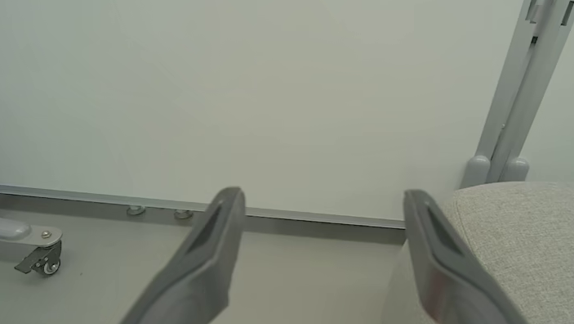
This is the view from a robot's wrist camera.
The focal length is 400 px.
**Question:** Which has the larger depth value, the surface at (x=149, y=13) or the surface at (x=314, y=155)?
a) the surface at (x=314, y=155) b) the surface at (x=149, y=13)
**Answer:** a)

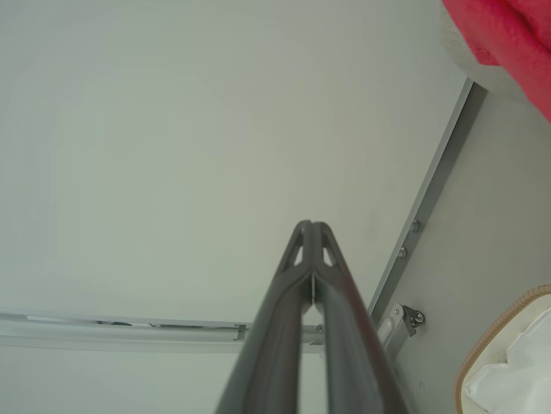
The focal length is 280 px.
**Question:** Which has the larger depth value, the surface at (x=504, y=394) or the surface at (x=115, y=264)?
a) the surface at (x=115, y=264) b) the surface at (x=504, y=394)
**Answer:** a)

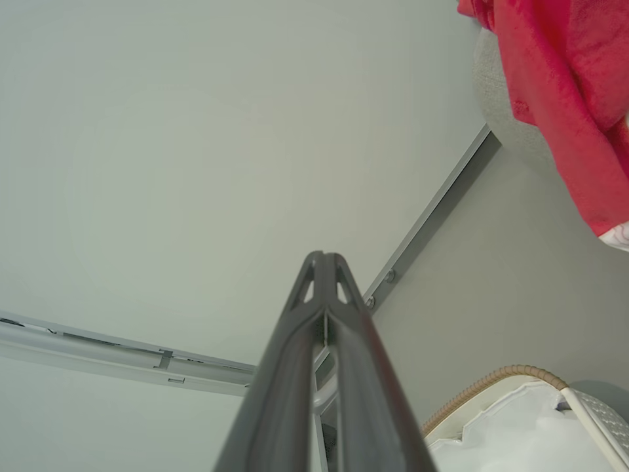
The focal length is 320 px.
**Question:** Which has the larger depth value, the surface at (x=468, y=136) or the surface at (x=610, y=44)?
a) the surface at (x=610, y=44) b) the surface at (x=468, y=136)
**Answer:** b)

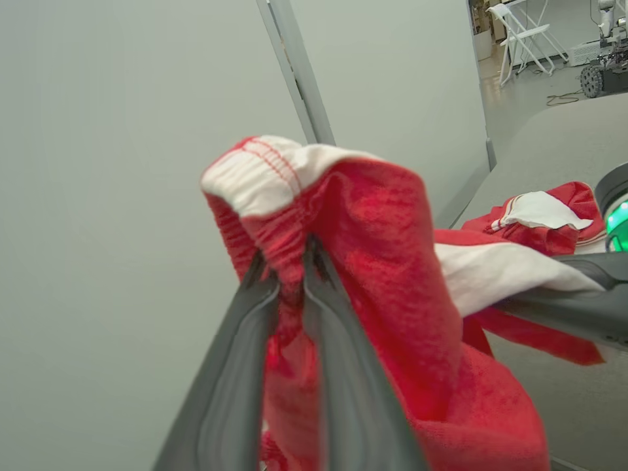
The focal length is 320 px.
**Question:** Which has the larger depth value, the surface at (x=440, y=199) or the surface at (x=135, y=268)?
a) the surface at (x=440, y=199) b) the surface at (x=135, y=268)
**Answer:** a)

